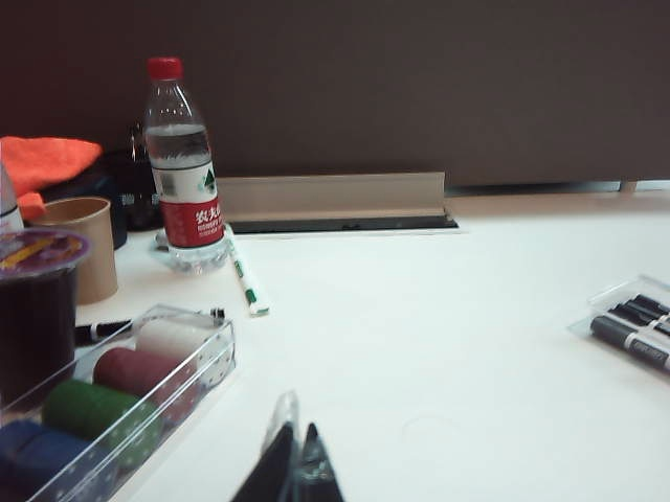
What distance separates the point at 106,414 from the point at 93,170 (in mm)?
429

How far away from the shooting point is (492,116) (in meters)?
0.698

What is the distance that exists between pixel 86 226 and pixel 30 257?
0.466ft

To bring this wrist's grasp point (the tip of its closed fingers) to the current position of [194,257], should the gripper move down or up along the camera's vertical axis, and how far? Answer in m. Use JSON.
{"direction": "up", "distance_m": 0.032}

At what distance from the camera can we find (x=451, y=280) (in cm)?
51.2

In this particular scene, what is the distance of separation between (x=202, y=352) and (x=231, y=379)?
0.039 m

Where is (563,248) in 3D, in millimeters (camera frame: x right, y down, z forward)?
(269, -5, 584)

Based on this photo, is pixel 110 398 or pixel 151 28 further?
pixel 151 28

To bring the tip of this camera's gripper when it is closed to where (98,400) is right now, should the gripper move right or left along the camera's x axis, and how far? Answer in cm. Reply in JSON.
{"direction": "left", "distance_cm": 14.2}

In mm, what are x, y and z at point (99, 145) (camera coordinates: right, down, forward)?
(-352, -154, 689)

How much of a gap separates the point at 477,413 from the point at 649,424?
0.113 metres

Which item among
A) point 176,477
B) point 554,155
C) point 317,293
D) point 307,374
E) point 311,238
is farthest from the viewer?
point 554,155

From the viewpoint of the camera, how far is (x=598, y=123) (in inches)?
27.92

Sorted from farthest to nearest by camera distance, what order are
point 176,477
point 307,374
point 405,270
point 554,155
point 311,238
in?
point 554,155
point 311,238
point 405,270
point 307,374
point 176,477

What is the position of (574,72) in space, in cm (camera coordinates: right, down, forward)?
(32.4, -25.3, 67.3)

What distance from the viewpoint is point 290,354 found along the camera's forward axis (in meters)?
0.399

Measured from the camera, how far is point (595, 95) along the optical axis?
689 mm

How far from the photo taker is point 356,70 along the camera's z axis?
0.660 m

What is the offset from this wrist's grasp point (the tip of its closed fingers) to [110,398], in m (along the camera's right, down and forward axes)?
(-0.136, 0.053, 0.202)

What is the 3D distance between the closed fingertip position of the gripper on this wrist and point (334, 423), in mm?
247

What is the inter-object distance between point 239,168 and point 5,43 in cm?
33.9

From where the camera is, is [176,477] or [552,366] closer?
[176,477]

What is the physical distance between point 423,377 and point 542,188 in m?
0.535

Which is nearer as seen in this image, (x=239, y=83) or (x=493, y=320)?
(x=493, y=320)

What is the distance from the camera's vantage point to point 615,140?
0.723m

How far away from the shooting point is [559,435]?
0.315 m

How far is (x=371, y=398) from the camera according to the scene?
13.71 inches
